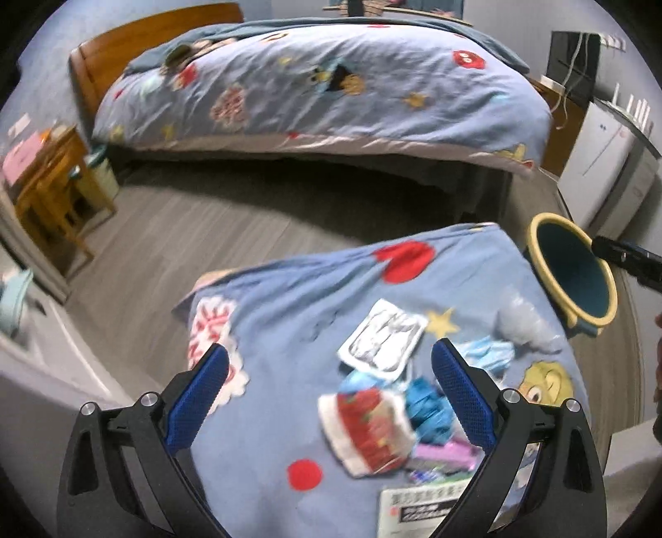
Which is farther out, the silver packet at pixel x=383, y=346 or the blue cartoon-print bed sheet at pixel x=298, y=298?
The blue cartoon-print bed sheet.

How far does the camera sit from the red-and-white wrapper at pixel x=368, y=431?
Approximately 19.3 cm.

Can you tell me whether the spot at pixel x=415, y=100 or the crumpled blue wrapper at pixel x=426, y=410 is closer to the camera?
The crumpled blue wrapper at pixel x=426, y=410.

Need depth of the spot at pixel x=541, y=241 from the camera.
Approximately 40.5 cm.

So how far away from us is the spot at pixel x=234, y=149 in this picture?
Approximately 70.2 cm.

Taking the spot at pixel x=130, y=307 as the reference, how far behind it is the spot at pixel x=517, y=210 in depth?
Approximately 20.2 cm.

